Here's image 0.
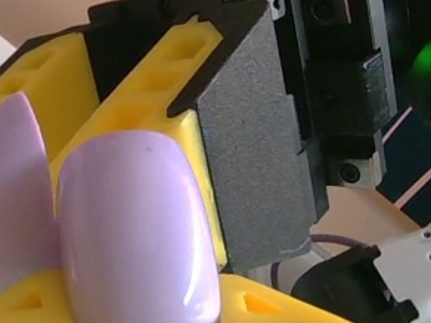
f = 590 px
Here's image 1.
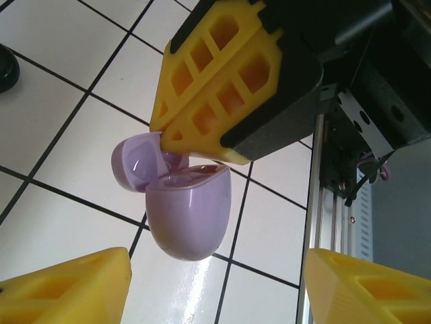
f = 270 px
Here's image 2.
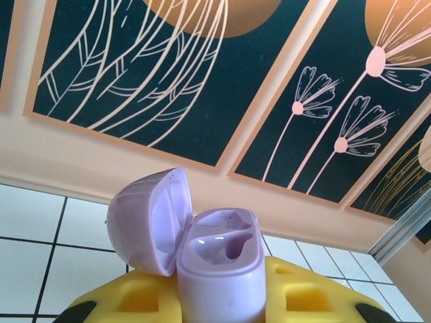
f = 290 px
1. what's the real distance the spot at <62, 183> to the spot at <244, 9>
40.6 cm
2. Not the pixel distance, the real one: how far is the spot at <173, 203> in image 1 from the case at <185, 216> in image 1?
0.5 cm
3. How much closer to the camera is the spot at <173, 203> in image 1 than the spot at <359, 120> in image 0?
7.3 cm
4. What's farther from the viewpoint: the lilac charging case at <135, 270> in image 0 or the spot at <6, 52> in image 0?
The spot at <6, 52> in image 0
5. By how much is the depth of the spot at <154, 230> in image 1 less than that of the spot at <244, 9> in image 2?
33.4 cm
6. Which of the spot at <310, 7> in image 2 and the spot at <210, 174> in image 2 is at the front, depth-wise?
The spot at <310, 7> in image 2
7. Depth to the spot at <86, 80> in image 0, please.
16.1 cm
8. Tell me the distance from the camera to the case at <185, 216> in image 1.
8.1 cm
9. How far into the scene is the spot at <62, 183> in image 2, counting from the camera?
50.0 cm
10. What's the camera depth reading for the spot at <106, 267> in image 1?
7.6 cm
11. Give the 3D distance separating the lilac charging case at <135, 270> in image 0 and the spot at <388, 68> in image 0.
11.0 cm
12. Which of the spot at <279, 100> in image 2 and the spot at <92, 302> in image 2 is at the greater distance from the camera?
The spot at <279, 100> in image 2
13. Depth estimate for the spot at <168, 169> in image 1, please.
11.0 cm
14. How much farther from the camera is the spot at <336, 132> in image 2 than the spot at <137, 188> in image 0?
50.9 cm
